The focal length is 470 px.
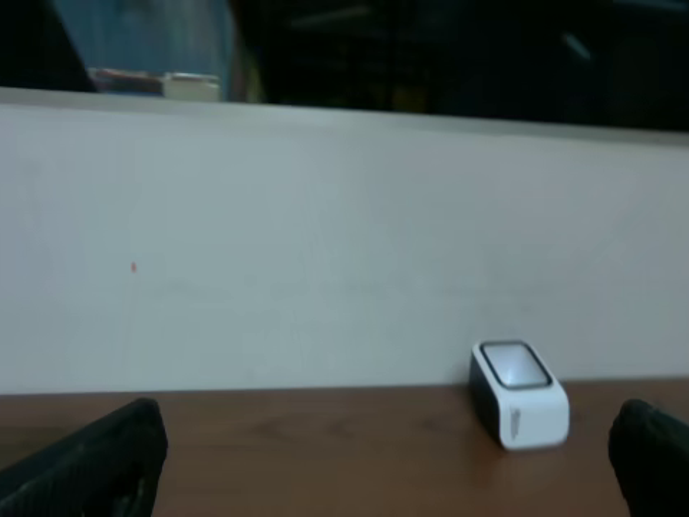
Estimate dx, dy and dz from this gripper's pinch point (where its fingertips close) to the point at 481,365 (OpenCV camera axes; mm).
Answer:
(156, 94, 449)

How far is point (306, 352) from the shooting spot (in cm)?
63.1

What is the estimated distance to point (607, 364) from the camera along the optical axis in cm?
68.1

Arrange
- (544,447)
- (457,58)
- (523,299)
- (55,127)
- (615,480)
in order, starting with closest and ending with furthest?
(615,480) → (544,447) → (55,127) → (457,58) → (523,299)

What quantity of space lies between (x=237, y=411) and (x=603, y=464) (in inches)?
16.67

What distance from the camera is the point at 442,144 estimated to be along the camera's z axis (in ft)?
1.948

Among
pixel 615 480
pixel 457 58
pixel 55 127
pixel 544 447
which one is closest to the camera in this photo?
pixel 615 480

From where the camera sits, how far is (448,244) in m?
0.621

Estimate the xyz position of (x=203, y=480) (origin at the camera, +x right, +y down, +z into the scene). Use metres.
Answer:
(-0.134, 0.212, 0.457)

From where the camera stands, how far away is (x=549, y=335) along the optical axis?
0.661 meters

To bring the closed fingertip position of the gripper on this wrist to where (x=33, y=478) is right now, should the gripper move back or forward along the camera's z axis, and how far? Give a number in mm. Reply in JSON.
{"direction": "back", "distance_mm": 27}

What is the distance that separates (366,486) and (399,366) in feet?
0.716

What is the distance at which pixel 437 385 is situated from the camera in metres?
0.654

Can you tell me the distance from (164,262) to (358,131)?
0.944ft

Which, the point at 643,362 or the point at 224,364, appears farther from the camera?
the point at 643,362

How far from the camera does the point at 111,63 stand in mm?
576

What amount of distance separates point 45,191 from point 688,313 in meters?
0.903

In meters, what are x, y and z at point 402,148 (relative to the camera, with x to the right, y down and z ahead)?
(0.075, -0.140, 0.591)

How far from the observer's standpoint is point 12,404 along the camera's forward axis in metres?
0.586

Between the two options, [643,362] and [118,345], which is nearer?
[118,345]

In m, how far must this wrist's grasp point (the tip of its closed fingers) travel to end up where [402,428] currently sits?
0.486

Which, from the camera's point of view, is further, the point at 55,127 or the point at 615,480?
the point at 55,127

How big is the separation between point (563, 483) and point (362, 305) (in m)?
0.311

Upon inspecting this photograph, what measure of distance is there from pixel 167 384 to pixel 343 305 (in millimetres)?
248

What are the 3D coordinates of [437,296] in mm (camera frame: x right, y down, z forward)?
(128, 52, 634)

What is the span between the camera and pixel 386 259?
617 mm

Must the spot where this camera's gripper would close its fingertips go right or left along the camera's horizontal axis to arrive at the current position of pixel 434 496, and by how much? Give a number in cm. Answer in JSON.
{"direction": "right", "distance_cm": 7.8}
